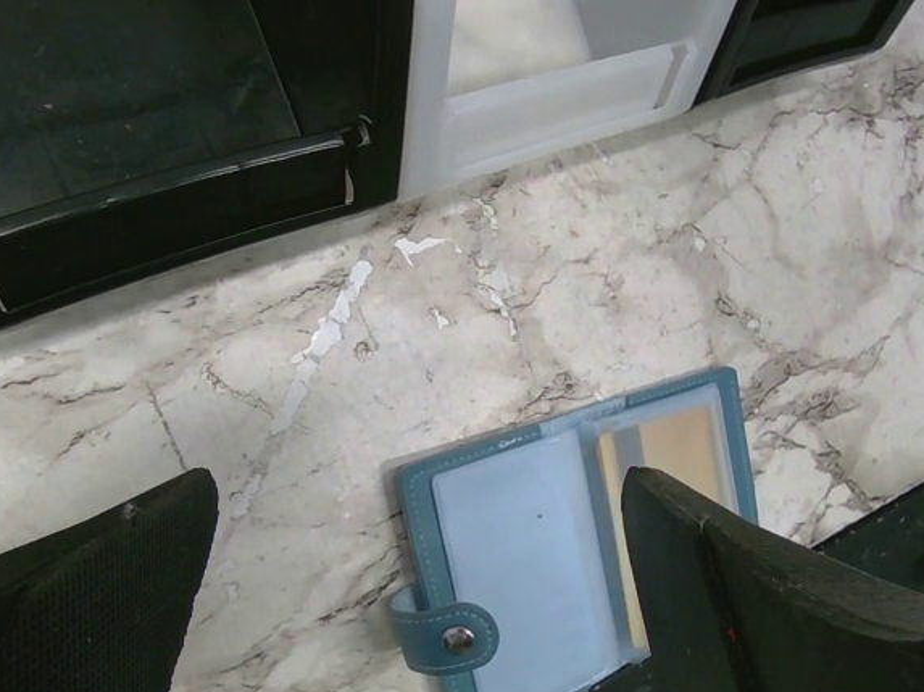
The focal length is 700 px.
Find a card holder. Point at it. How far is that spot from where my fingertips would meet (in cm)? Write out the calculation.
Where the fingertips would meet: at (419, 483), depth ≈ 14.9 cm
Card holder: at (515, 616), depth ≈ 24.7 cm
Forward = object depth − fingertip depth = 24.7 − 14.9 = 9.8 cm
Right of the fingertips ≈ 2.9 cm
Down from the fingertips ≈ 6.0 cm
Straight-line distance = √(forward² + right² + down²) = √(9.8² + 2.9² + 6.0²) = 11.9 cm
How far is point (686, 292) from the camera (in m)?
0.291
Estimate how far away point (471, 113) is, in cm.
19.3
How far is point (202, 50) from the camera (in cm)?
20.4
